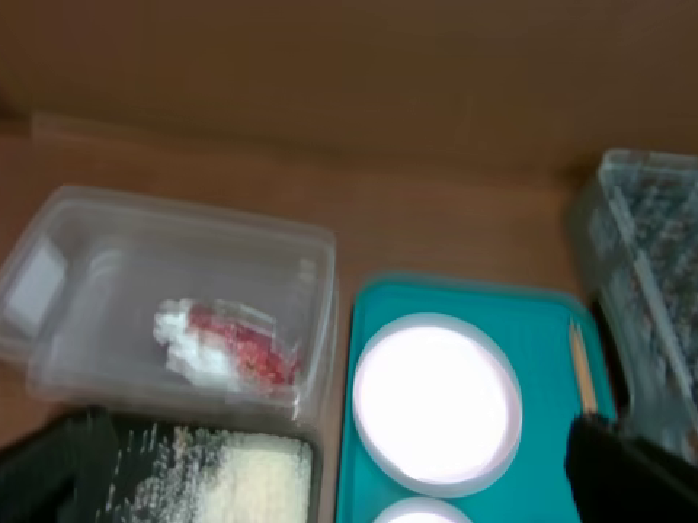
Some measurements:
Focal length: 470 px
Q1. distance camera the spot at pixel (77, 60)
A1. The photo places the spot at pixel (77, 60) at a depth of 24.1 in.

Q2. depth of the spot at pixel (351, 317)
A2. The camera depth at the spot at pixel (351, 317) is 22.7 in.

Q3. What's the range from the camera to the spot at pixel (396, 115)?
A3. The spot at pixel (396, 115) is at a depth of 25.9 in.

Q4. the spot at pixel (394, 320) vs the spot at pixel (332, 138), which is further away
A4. In this photo, of the spot at pixel (394, 320) and the spot at pixel (332, 138), the more distant one is the spot at pixel (332, 138).

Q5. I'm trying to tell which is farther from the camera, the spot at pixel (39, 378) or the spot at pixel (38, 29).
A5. Of the pair the spot at pixel (39, 378) and the spot at pixel (38, 29), the one farther out is the spot at pixel (38, 29).

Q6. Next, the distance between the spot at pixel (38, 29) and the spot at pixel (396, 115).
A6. In the real scene, the spot at pixel (38, 29) and the spot at pixel (396, 115) are separated by 18.3 in, point to point.

